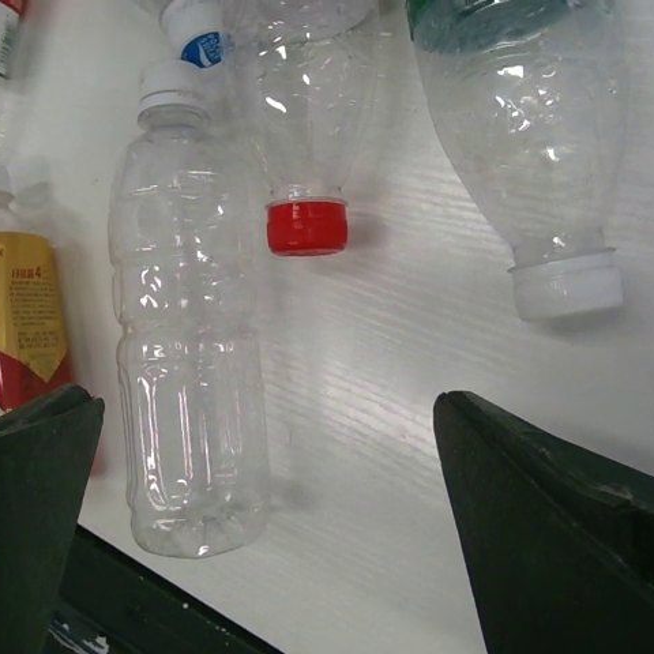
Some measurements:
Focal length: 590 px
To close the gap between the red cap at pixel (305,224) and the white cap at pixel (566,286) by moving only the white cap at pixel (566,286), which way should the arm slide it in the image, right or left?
Left.
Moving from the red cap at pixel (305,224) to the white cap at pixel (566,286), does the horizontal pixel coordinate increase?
Yes.
